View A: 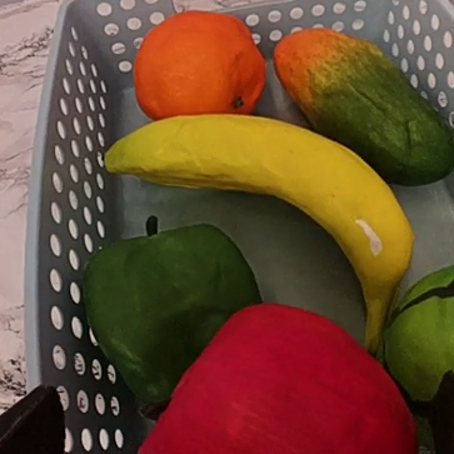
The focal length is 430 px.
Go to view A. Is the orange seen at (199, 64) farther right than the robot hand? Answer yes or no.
no
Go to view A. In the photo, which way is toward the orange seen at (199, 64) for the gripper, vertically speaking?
up
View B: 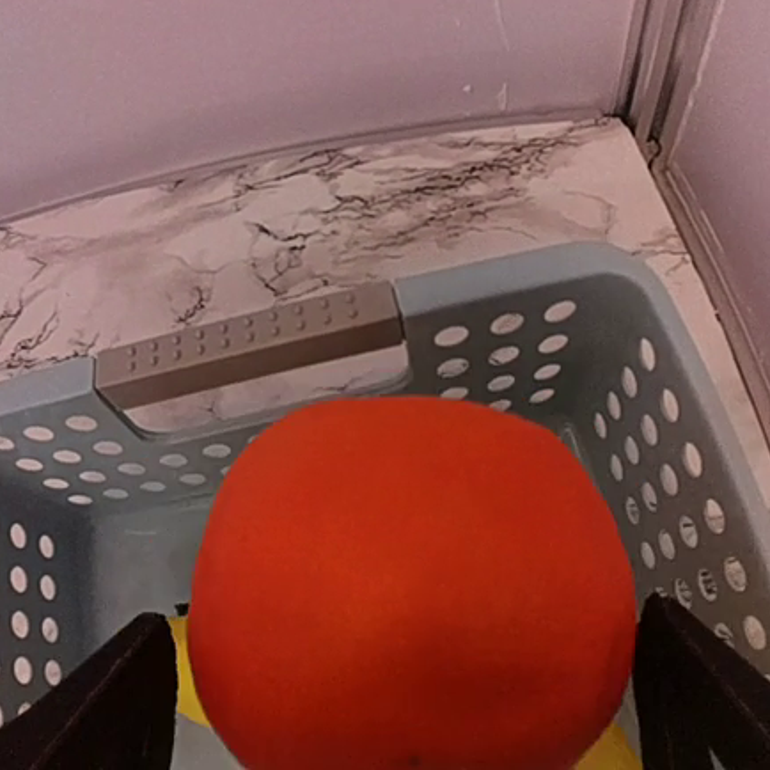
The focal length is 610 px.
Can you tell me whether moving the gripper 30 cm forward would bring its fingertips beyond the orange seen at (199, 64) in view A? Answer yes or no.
yes
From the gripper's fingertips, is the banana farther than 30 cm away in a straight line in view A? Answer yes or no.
no
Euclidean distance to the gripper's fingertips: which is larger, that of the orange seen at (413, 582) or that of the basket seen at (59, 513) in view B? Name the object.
the basket
